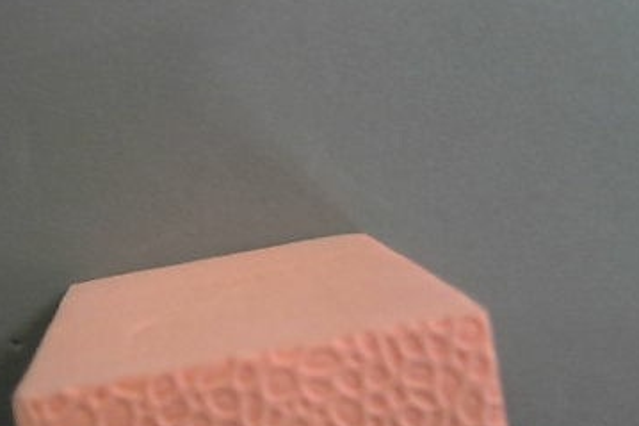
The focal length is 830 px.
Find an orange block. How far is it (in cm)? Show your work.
Position in the image: (303, 385)
Endpoints: (20, 384), (499, 384)
Span in pixels = 499 - 20 = 479 px
Physical span: about 6.1 cm
Depth = focal length * physical span / span in pixels = 830 * 6.1 / 479 = 10.6 cm
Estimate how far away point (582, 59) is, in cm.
16.9
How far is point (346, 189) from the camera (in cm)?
16.6
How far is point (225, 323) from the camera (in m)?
0.118
